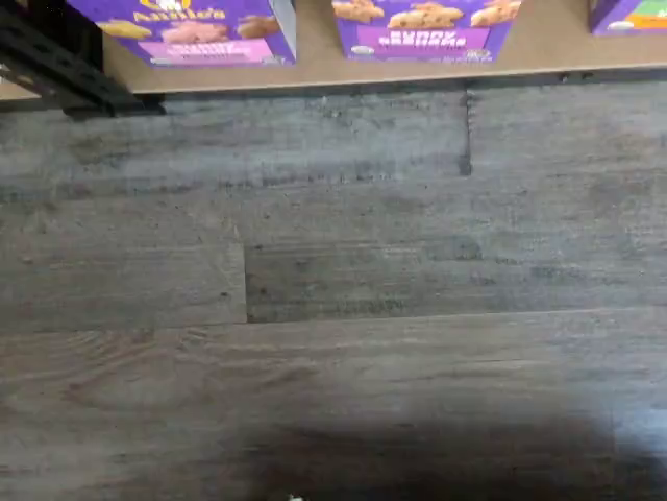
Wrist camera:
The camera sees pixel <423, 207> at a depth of 64.8 cm.
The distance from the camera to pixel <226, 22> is 47.3 cm.
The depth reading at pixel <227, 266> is 66.5 cm.
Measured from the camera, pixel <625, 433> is 62.5 cm away.
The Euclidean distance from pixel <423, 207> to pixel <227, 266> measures 21.5 cm.
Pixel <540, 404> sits 63.3 cm from the camera.
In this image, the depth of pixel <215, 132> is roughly 67.1 cm.
